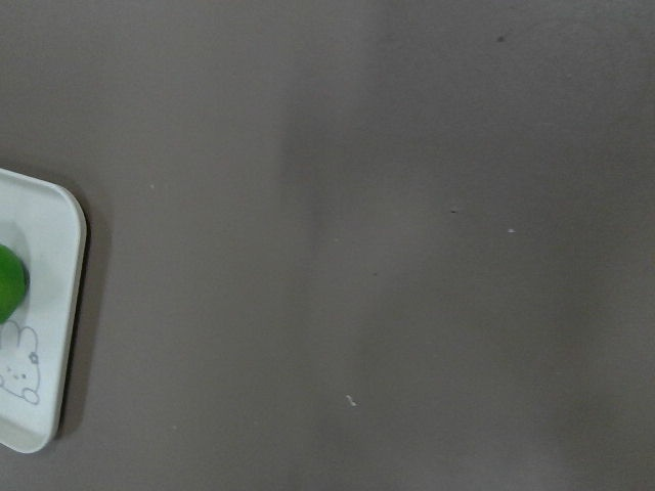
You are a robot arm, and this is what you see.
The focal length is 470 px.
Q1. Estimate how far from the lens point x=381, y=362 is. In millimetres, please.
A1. 293 mm.

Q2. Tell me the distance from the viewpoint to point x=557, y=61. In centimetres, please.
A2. 24.7 cm.

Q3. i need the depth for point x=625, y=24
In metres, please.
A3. 0.236 m.

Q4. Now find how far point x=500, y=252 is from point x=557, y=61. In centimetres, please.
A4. 10.4 cm.

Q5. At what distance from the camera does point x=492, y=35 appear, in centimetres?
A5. 25.6 cm.

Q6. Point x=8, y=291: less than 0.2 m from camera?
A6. Nope.

